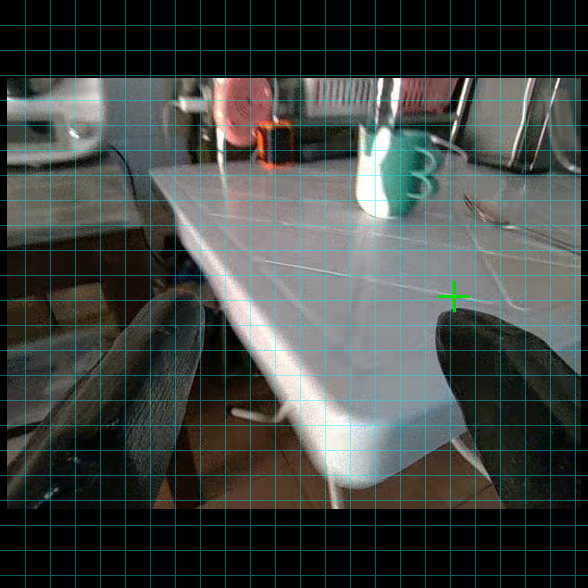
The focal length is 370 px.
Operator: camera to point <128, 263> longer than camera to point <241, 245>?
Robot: yes
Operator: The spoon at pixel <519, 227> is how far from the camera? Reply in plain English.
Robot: The range from the camera to the spoon at pixel <519, 227> is 0.410 m.
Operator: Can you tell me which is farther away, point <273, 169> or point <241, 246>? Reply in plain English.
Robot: From the camera's viewpoint, the farther of point <273, 169> and point <241, 246> is point <273, 169>.
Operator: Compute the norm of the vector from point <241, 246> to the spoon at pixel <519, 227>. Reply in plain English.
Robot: The straight-line distance between point <241, 246> and the spoon at pixel <519, 227> is 0.312 m.
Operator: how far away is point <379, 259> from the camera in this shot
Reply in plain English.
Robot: Relative to the camera, point <379, 259> sits at a depth of 0.344 m.
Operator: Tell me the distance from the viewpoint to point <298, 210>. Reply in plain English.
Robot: The distance from the camera to point <298, 210> is 0.478 m.
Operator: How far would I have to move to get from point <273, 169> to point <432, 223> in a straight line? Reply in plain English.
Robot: The distance separating point <273, 169> and point <432, 223> is roughly 0.385 m.
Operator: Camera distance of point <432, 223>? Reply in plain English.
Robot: In this image, the depth of point <432, 223> is roughly 0.432 m.
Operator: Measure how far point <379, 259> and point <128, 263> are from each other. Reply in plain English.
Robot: Point <128, 263> lies at a distance from point <379, 259> of about 0.351 m.
